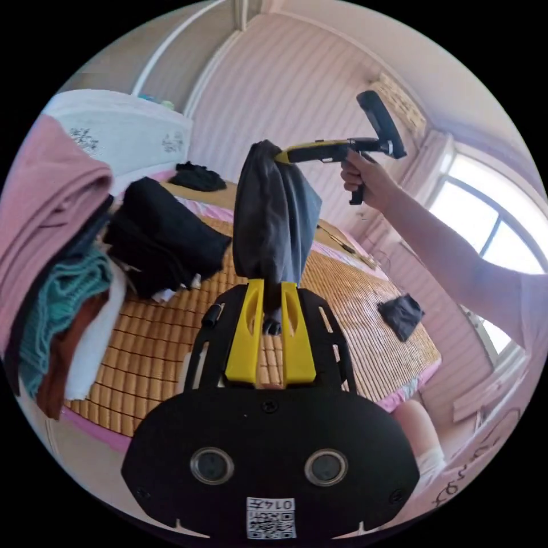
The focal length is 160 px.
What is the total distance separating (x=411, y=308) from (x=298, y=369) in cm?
120.4

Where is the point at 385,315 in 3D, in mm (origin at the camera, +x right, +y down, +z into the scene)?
(663, 223, 842)

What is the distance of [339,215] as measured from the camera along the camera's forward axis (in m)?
2.339

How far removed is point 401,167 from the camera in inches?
71.05

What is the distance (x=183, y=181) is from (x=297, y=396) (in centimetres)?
136.3

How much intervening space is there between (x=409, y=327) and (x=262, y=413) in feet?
3.760

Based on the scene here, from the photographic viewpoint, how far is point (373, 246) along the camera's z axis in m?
2.334

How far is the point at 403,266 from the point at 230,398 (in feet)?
8.742

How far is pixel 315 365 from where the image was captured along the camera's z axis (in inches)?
2.55

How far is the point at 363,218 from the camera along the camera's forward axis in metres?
2.426

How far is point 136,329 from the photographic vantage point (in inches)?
10.63

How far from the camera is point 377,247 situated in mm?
2274

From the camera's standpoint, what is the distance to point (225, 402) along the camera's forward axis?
4.5 centimetres

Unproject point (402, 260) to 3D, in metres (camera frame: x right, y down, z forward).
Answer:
(1.860, -0.284, 1.966)

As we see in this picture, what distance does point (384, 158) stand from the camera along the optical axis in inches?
68.66

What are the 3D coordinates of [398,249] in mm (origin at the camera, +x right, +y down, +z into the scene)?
(1859, -451, 2044)
